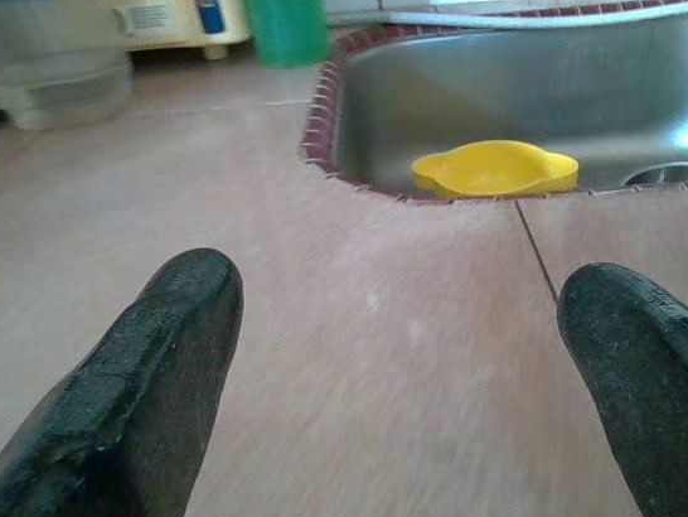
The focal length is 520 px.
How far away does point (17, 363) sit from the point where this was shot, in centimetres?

17.5cm.

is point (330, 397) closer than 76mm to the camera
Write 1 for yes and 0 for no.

0

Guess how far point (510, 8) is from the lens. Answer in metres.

0.488m.

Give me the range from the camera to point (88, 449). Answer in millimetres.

57mm.

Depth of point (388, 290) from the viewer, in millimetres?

181mm.

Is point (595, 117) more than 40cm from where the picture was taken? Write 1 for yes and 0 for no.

1

